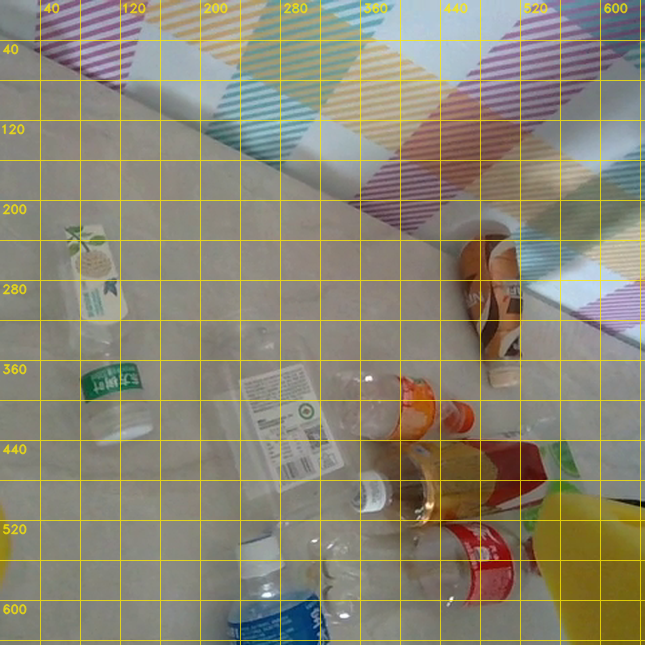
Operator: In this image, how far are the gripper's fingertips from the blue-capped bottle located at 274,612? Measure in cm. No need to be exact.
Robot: 27
